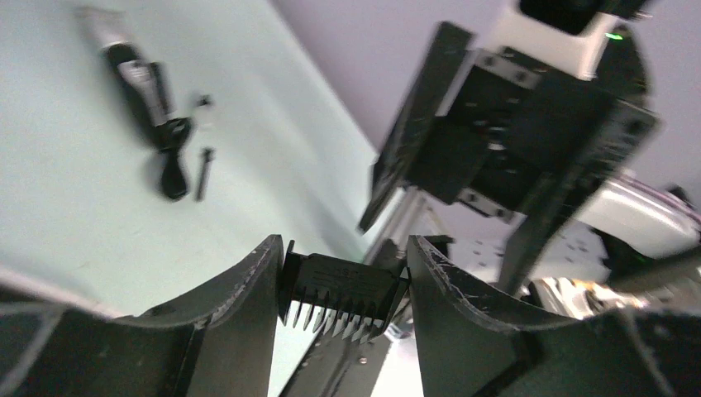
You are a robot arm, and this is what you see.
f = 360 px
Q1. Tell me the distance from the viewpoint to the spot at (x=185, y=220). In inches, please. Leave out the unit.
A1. 16

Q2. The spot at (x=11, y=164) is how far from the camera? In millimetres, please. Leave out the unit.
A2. 313

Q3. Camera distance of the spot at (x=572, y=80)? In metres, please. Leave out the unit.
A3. 0.19

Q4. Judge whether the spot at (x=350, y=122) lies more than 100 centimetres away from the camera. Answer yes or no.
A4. no

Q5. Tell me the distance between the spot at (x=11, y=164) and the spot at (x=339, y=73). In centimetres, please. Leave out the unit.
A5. 59

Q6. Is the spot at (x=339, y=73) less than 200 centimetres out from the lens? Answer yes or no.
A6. yes

